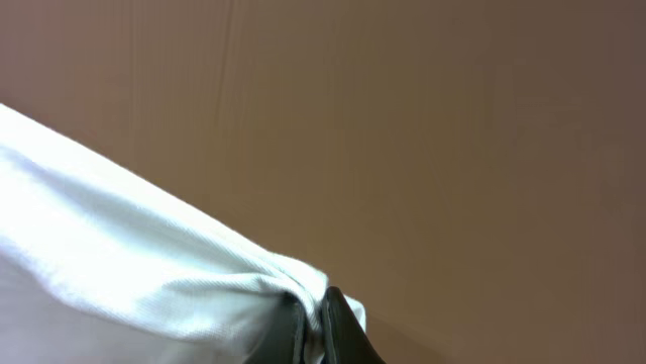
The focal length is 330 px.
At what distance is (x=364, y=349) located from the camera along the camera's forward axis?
0.194 ft
